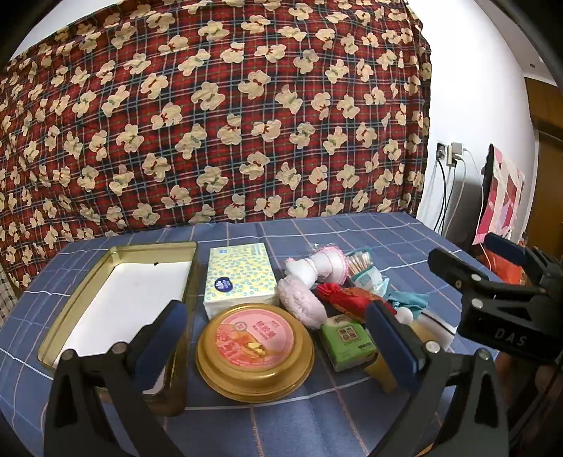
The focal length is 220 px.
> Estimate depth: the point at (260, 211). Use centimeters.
It's about 58.8 cm away.
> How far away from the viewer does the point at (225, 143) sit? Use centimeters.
46.2 cm or so.
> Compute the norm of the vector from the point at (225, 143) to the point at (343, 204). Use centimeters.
Around 39.4 cm.
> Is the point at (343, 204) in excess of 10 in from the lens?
yes
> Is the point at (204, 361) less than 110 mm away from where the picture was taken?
no
